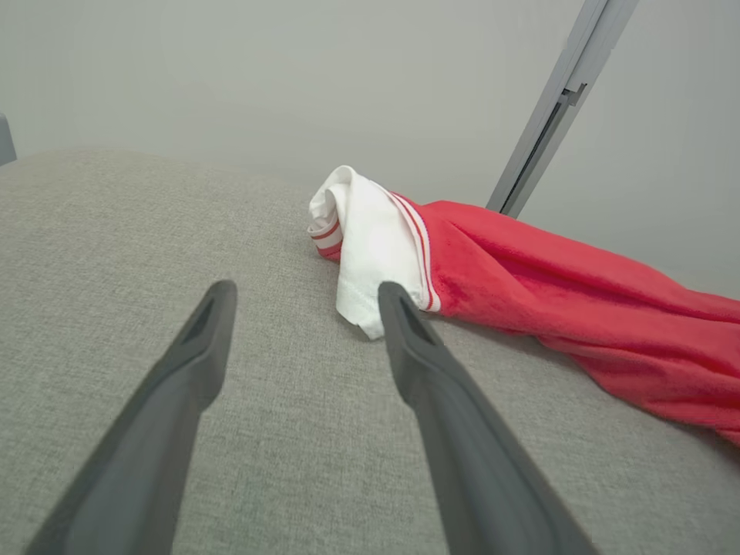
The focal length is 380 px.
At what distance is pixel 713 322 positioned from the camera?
0.27 metres

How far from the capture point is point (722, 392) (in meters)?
0.22

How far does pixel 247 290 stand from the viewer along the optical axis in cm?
23.1

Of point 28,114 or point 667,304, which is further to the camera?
point 28,114

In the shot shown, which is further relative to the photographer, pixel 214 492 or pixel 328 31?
pixel 328 31

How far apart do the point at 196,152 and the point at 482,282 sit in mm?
640

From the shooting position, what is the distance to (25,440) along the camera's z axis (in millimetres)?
131

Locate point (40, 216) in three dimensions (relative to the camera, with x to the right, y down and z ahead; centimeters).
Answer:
(-23.9, -4.4, 24.0)

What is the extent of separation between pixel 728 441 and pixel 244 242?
326mm

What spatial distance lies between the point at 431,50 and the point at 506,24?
11.1 cm

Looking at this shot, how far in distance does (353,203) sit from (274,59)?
0.49 meters

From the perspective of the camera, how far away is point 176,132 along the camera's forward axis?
26.03 inches

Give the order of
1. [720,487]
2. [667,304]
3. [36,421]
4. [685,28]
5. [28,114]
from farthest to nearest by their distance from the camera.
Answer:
[28,114]
[685,28]
[667,304]
[720,487]
[36,421]

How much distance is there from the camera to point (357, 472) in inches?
6.43

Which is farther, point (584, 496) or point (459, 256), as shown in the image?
point (459, 256)

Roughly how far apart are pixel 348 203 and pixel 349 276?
0.163 feet

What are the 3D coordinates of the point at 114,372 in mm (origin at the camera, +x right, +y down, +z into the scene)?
(-120, 45, 163)

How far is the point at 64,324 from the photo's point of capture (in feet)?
0.57

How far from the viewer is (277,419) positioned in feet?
0.56

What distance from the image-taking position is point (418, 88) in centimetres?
61.6

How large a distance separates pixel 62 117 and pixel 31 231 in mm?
631

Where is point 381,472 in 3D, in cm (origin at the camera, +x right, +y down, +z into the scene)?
(0.5, 8.4, 16.6)

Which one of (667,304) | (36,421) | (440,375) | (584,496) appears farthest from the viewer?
(667,304)
